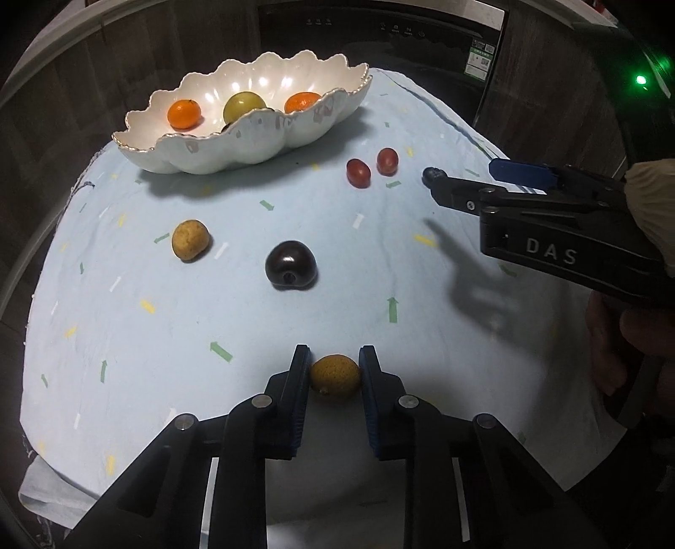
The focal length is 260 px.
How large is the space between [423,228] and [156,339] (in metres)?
0.194

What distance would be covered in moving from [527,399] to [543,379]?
1.9 centimetres

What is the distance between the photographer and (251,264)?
16.0 cm

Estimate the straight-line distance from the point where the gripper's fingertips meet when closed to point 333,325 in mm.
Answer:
18

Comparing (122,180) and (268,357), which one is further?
(122,180)

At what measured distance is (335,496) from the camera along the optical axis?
0.316 ft

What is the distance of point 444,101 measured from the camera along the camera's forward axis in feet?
1.297

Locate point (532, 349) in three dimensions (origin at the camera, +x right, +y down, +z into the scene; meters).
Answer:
(0.127, 0.038, 0.128)

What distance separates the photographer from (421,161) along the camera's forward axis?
0.216 m

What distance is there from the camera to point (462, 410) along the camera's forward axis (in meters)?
0.114

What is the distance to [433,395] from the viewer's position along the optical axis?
0.120 meters

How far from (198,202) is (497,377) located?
25.0 centimetres

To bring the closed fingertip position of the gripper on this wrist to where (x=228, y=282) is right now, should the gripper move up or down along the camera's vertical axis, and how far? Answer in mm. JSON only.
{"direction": "up", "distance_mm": 39}

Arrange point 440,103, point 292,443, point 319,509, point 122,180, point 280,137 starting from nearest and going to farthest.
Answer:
point 292,443, point 319,509, point 280,137, point 122,180, point 440,103

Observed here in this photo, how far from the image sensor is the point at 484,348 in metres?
0.131

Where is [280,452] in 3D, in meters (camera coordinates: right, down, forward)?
(-0.015, 0.045, 0.061)

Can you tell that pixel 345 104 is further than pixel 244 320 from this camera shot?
Yes

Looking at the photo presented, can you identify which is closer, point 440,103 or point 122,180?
point 122,180

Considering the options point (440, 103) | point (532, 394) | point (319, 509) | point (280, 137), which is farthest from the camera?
point (440, 103)

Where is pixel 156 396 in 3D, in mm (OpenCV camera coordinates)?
(-102, 62, 115)

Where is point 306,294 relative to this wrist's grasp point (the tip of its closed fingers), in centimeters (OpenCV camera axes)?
(-1.6, -3.2, 1.8)

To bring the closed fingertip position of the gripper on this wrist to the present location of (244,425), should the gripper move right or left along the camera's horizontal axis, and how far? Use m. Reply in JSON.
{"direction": "left", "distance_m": 0.024}

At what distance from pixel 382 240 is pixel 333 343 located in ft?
0.252

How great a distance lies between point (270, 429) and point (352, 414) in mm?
61

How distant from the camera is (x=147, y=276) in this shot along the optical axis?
0.505 feet

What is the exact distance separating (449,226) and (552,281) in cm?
10.0

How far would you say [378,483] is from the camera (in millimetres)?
99
